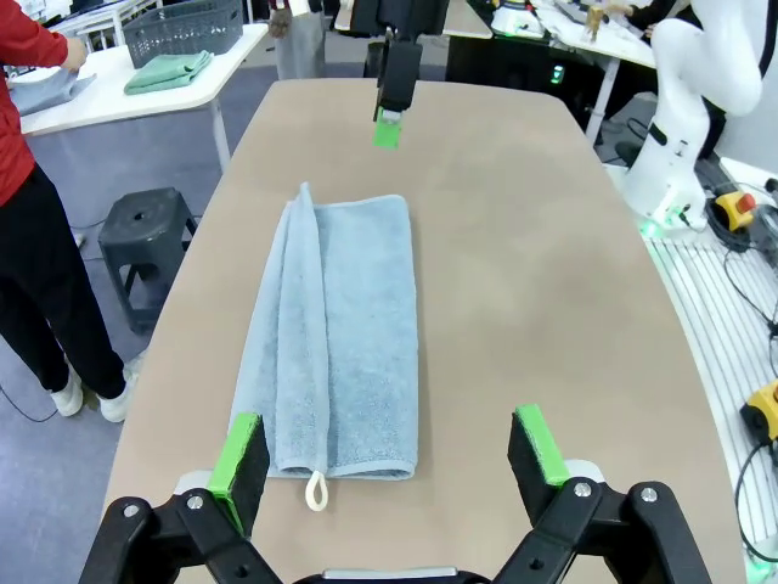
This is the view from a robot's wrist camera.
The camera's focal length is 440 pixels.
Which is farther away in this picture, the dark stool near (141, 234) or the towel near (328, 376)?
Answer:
The dark stool
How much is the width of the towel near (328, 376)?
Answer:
168 mm
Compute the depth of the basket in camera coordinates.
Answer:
884 mm
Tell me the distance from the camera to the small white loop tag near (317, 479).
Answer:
334 mm
